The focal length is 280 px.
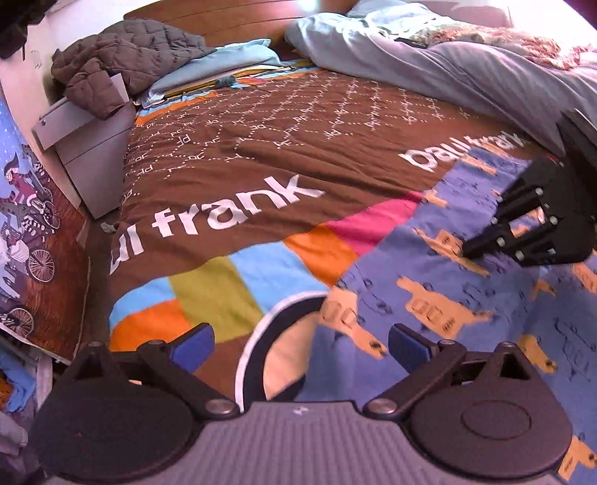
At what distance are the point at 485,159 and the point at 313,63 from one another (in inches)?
36.84

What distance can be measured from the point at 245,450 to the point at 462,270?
9.64 inches

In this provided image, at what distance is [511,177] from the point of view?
0.328 metres

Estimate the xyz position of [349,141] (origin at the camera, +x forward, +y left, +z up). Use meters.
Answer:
(0.419, -0.077, 0.192)

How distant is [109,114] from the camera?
68.6 centimetres

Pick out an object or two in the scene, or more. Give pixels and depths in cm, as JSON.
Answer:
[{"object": "pants", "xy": [448, 291], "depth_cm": 21.4}, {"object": "grey quilted jacket", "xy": [122, 56], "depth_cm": 63.3}, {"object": "grey nightstand", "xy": [85, 149], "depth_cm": 78.4}, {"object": "rumpled light blue duvet", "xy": [466, 63], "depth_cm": 47.7}]

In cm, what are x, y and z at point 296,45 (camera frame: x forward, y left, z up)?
(100.8, 2.7, 99.6)

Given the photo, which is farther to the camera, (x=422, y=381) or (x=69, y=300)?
(x=69, y=300)

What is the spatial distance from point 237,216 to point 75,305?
64.3 cm

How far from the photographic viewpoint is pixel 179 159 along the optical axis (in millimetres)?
405

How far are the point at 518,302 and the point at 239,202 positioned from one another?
12.28 inches

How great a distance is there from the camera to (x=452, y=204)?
28.8cm

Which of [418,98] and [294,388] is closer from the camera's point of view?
[294,388]

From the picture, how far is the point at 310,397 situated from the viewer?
0.159 m

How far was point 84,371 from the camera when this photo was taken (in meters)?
0.064

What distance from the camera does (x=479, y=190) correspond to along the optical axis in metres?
0.310

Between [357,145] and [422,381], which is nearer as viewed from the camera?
[422,381]

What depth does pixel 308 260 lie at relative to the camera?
0.253m
